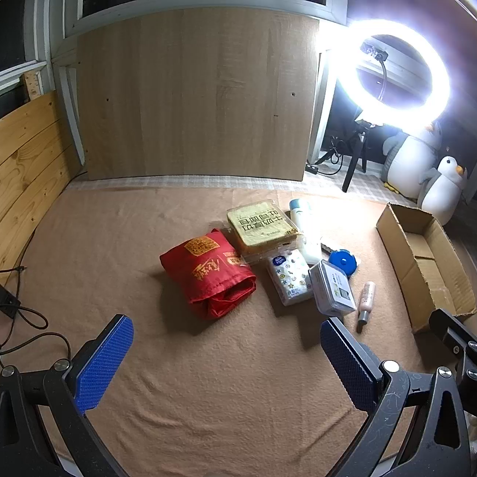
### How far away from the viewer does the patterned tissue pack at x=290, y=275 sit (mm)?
About 300 millimetres

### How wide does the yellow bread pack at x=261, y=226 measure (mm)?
About 93 millimetres

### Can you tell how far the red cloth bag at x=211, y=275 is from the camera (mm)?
About 278 millimetres

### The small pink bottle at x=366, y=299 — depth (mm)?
About 285 millimetres

